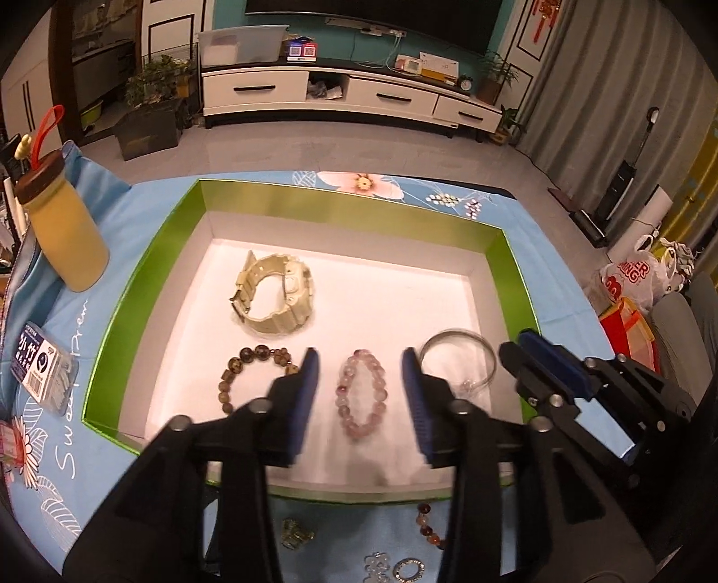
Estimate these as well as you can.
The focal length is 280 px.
The estimated distance from the blue cloth at (557, 287) to the surface at (380, 394) is 29.5 cm.
The estimated distance from the cream watch at (273, 294) to the green box at (148, 250) is 11.0 cm.
The estimated distance from the surface at (233, 78) to the surface at (212, 100) is 17.6 cm.
The estimated distance from the surface at (421, 184) to the surface at (175, 142) is 145.8 cm.
The estimated distance from the surface at (238, 371) to the surface at (225, 267) is 10.1 cm.
